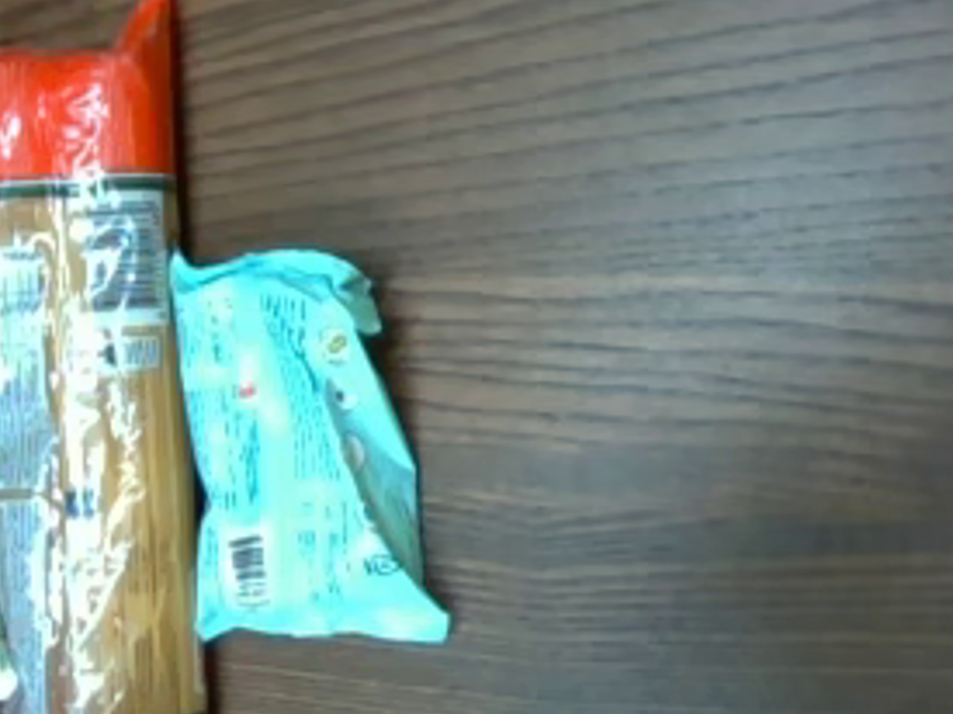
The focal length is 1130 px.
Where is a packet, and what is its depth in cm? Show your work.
Location: (306, 549)
Edges: (298, 250), (323, 637)
Size in pixels = √((323 - 298)² + (637 - 250)²) = 388 px
Physical size ≈ 12.5 cm
Depth = focal length · physical size / size in pixels = 1130 · 12.5 / 388 = 36.4 cm
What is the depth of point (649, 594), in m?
0.347
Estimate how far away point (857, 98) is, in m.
0.329
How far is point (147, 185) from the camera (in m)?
0.366
